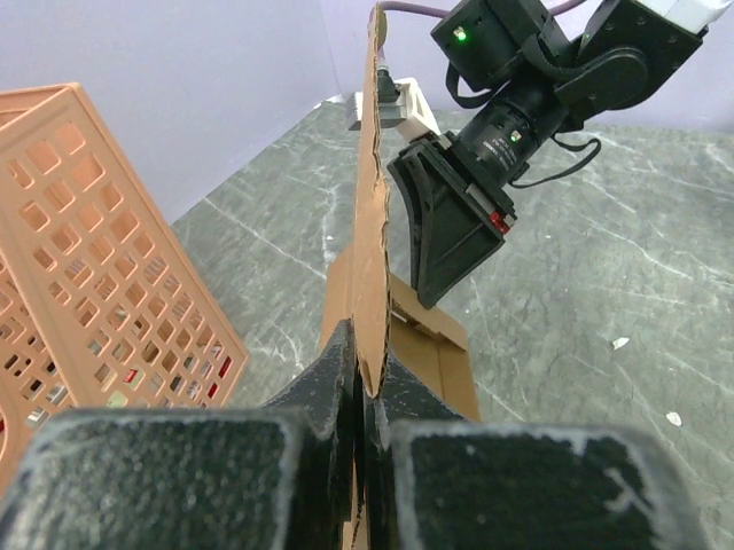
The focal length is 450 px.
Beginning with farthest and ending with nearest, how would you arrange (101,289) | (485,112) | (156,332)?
(485,112)
(156,332)
(101,289)

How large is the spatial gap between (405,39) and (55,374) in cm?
69.0

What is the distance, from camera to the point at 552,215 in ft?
1.65

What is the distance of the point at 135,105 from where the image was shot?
0.58 metres

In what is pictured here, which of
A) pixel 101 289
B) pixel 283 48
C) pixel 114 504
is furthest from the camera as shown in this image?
pixel 283 48

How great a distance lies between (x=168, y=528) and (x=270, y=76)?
2.672ft

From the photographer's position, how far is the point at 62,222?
0.26 m

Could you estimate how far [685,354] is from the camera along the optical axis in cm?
35.6

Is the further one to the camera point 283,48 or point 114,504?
point 283,48

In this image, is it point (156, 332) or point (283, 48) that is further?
point (283, 48)

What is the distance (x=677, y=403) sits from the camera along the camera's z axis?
331mm

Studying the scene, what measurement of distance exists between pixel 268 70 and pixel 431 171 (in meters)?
0.54

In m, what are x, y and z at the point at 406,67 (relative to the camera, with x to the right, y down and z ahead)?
(0.071, -0.367, 0.777)

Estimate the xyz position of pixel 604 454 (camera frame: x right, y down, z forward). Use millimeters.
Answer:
(19, 14, 36)

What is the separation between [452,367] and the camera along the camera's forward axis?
0.36 meters

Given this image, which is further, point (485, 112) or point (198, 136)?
point (198, 136)

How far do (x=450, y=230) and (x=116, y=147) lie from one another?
0.778 feet

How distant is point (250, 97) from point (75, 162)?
52.3 centimetres

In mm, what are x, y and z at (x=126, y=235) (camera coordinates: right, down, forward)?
(-160, -28, 299)

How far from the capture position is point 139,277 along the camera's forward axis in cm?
31.0

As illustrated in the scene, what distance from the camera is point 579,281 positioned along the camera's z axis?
430mm

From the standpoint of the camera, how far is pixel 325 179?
657 mm

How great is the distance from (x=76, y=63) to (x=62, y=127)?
351 millimetres
